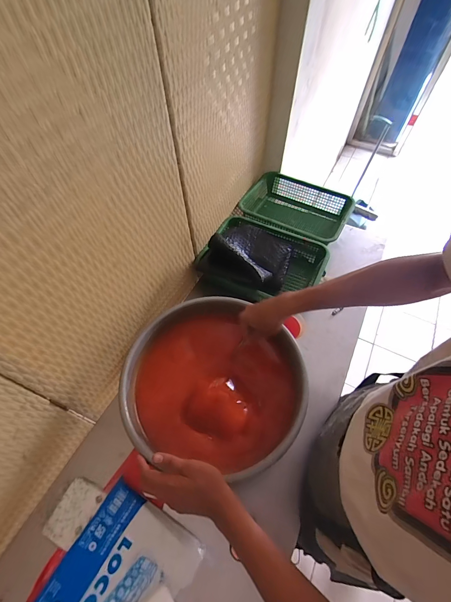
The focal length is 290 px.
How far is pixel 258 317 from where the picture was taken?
0.54 metres

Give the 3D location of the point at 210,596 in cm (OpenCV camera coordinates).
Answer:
(-2.7, 53.2, 52.0)

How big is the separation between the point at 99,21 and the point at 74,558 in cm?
85.7

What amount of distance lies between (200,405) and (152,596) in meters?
0.33

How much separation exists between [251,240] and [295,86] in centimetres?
50.8

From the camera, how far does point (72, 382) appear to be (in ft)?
2.04

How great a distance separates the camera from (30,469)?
0.60 metres

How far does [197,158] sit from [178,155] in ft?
0.22

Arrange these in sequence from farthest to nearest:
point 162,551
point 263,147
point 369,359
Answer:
point 369,359 → point 263,147 → point 162,551

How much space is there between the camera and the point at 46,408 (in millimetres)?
589

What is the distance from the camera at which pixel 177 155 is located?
1.991 ft

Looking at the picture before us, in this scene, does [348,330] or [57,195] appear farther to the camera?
[348,330]

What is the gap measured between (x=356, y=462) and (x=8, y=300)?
21.24 inches

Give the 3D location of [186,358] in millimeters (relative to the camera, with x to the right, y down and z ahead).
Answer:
(-88, 130, 647)

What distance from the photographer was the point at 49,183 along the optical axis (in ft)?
1.32

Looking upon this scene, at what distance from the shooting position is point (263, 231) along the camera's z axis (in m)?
0.91

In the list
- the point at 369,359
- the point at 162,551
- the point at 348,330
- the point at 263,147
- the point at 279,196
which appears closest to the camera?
the point at 162,551

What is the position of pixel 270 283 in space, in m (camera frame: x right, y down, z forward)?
(0.134, -0.052, 0.849)

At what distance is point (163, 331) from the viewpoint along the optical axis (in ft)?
2.14

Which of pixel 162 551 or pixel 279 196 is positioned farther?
pixel 279 196

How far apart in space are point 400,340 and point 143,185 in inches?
65.09

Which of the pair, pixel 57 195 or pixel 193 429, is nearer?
pixel 57 195

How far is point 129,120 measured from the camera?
18.40 inches
